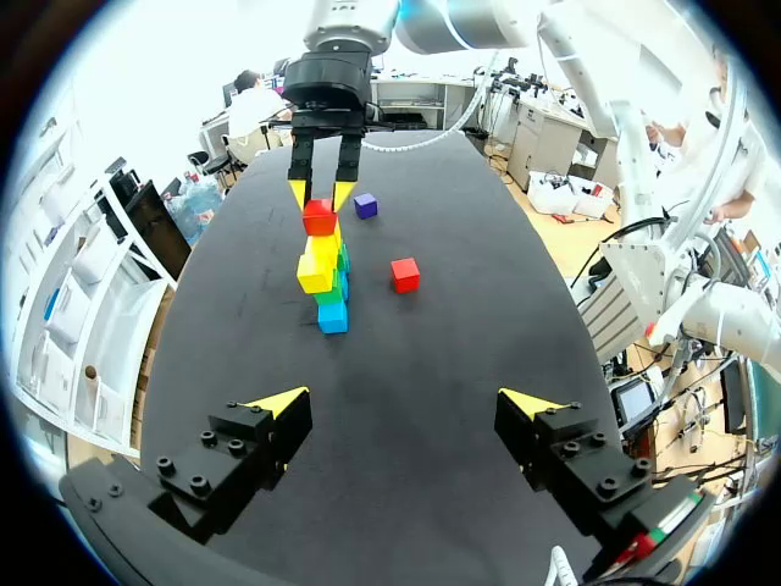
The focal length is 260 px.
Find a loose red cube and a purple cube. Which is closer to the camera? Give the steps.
Loose red cube: pixel (405, 275), depth: about 32.3 cm
Purple cube: pixel (364, 205), depth: about 41.0 cm
Comparison: 32.3 < 41.0
Answer: loose red cube
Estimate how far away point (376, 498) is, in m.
0.202
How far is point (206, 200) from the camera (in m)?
1.497
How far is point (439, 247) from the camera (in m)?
0.393
